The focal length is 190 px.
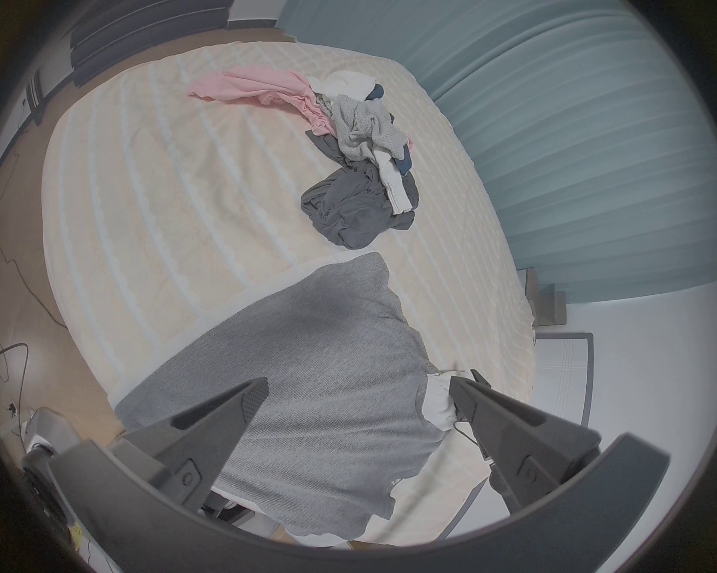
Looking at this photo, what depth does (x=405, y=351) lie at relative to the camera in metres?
0.374

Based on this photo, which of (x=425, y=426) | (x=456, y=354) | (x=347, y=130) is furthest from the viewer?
(x=456, y=354)

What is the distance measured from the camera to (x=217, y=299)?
0.233 m

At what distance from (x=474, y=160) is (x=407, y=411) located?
135.0 centimetres

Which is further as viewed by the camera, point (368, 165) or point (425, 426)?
point (425, 426)

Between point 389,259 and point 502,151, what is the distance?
1130 millimetres

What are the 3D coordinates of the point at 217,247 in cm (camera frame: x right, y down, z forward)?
(-20.0, -5.5, 23.8)

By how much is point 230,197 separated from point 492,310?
2.880 feet

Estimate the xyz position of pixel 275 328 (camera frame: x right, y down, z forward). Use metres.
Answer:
(-0.117, 0.060, 0.263)

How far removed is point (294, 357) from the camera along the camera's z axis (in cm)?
27.3

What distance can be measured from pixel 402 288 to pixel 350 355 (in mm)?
185

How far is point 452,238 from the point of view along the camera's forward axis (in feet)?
1.853

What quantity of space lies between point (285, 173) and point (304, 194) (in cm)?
5.5

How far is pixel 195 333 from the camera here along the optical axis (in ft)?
0.687

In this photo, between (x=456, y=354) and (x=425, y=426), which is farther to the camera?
(x=456, y=354)

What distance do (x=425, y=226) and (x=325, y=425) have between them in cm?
51.1

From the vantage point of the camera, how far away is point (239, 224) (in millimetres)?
257

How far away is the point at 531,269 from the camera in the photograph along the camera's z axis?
3.974 feet

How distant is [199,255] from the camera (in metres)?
0.224

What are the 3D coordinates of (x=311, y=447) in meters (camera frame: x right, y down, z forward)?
(-0.076, 0.269, 0.261)

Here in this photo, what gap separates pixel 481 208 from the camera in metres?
0.763

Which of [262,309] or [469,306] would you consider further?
[469,306]

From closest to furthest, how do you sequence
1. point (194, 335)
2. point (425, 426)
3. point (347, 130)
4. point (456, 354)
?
1. point (194, 335)
2. point (347, 130)
3. point (425, 426)
4. point (456, 354)
